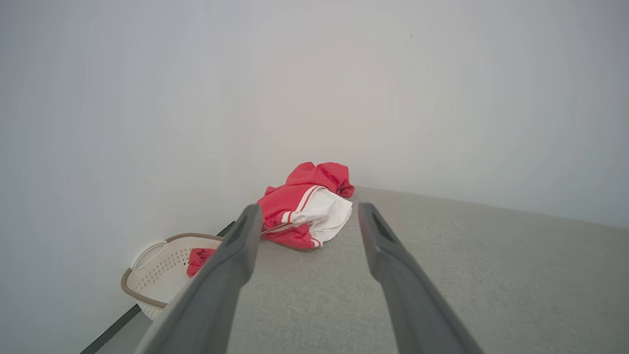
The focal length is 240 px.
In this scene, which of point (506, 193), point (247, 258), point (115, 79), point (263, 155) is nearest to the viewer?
point (247, 258)

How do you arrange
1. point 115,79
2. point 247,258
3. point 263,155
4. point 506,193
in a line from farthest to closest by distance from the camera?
point 263,155 → point 506,193 → point 115,79 → point 247,258

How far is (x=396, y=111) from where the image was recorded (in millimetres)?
636

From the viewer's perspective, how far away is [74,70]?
17.49 inches

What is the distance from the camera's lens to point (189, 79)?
2.304 ft

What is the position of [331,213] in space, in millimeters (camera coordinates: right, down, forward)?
(29, 72, 397)

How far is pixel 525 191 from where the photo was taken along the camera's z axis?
61.4 centimetres

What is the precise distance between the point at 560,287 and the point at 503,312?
0.088 metres

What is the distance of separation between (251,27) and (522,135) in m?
0.753

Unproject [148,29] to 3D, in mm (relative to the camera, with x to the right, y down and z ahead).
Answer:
(-399, -339, 566)

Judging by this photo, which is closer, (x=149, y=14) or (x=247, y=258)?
(x=247, y=258)

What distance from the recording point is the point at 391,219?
0.413 metres

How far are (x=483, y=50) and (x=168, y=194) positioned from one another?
887 millimetres

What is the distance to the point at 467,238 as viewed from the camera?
1.156 feet

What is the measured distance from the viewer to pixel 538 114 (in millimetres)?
543

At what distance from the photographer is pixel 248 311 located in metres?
0.283

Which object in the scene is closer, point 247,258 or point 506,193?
point 247,258

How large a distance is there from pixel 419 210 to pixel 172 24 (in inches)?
29.37

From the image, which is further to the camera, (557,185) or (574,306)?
(557,185)

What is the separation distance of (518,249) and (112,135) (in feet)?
2.585

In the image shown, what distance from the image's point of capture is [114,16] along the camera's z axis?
0.493 metres

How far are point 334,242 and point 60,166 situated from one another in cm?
54.3

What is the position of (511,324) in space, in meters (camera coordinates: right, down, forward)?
(0.205, 0.161, 0.239)
